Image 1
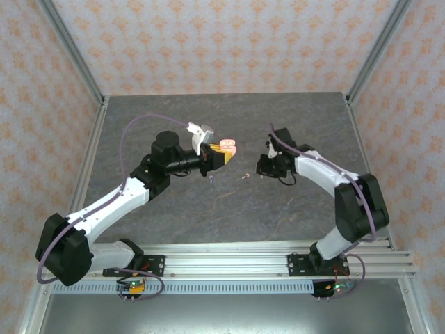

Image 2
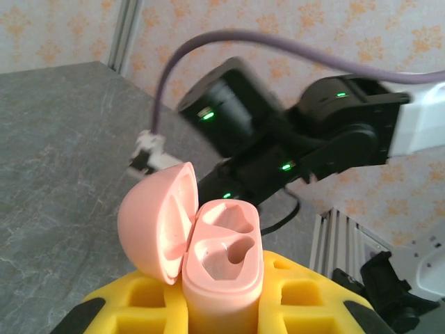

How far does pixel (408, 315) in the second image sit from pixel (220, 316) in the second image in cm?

Approximately 41.3 centimeters

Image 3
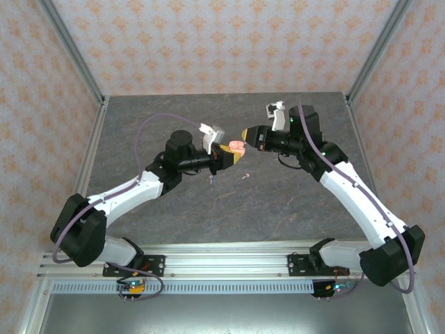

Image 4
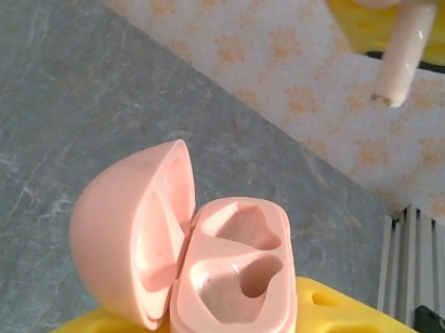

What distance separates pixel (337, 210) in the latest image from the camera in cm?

Approximately 58.2 centimeters

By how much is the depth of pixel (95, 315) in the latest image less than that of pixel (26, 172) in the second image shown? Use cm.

32.3 centimeters

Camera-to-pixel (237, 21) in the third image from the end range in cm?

Approximately 63.4 centimeters

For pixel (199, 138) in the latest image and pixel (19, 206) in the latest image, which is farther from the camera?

Pixel (199, 138) in the latest image

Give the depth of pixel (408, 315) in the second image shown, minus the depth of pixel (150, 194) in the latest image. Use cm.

28.5 centimeters

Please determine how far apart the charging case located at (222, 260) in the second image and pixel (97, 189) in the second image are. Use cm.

Approximately 40.3 centimeters

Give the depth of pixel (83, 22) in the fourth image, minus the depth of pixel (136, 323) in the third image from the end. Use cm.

54.7 centimeters

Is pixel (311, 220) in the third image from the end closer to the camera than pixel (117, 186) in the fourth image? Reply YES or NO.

NO

